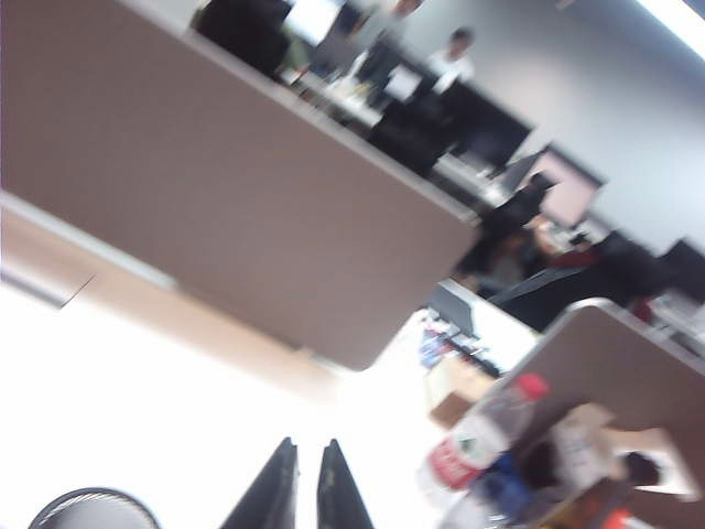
The depth of the point at (689, 272) is 3.01 m.
The camera sees the point at (386, 150) at a depth of 2.88 m.
Between the point at (158, 266) and the point at (585, 88), the one closer to the camera is the point at (158, 266).
Of the point at (412, 443) and the point at (625, 58), the more remote from the camera is the point at (625, 58).
Relative to the camera, the point at (603, 114) sits at a depth of 4.43 m.
